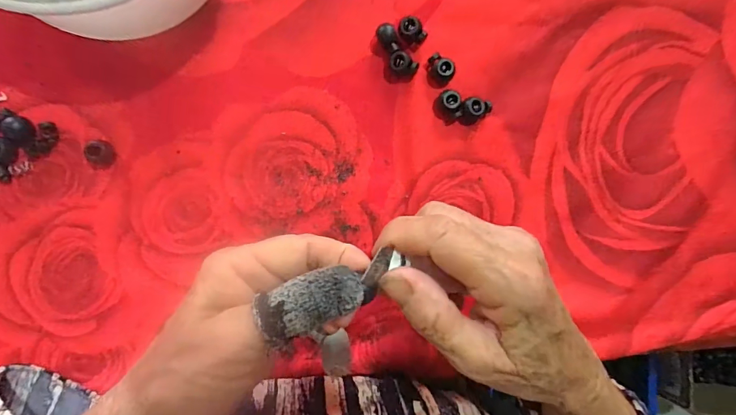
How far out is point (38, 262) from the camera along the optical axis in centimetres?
25.6

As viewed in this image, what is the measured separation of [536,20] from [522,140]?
0.083 metres

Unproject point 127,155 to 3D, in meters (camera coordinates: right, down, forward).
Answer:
(-0.152, -0.033, 0.266)

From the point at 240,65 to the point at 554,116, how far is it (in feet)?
0.697

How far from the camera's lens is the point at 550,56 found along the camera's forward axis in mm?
289

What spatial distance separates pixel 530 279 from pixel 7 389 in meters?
0.303

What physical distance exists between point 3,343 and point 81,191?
10.2 centimetres

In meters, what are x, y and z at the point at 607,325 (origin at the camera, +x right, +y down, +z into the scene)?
(0.163, 0.080, 0.286)

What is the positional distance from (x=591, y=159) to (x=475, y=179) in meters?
0.084

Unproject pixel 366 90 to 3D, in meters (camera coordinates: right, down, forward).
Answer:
(-0.001, -0.078, 0.283)

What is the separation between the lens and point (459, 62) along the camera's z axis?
0.285 m

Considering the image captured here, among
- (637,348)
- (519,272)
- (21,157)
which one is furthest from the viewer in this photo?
(637,348)

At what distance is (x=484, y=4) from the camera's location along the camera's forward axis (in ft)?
0.941

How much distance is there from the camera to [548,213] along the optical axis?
287 millimetres

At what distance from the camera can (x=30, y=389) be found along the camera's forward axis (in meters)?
0.254

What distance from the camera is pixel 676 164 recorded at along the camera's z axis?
0.960 feet

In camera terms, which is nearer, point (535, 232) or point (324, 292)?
point (324, 292)

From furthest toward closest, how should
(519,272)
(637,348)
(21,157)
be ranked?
(637,348)
(21,157)
(519,272)

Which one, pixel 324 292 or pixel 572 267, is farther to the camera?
pixel 572 267

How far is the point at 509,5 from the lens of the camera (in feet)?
0.944

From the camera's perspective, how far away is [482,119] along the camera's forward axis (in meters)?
0.285

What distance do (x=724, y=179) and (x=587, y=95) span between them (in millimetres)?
116

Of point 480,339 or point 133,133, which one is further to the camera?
point 133,133
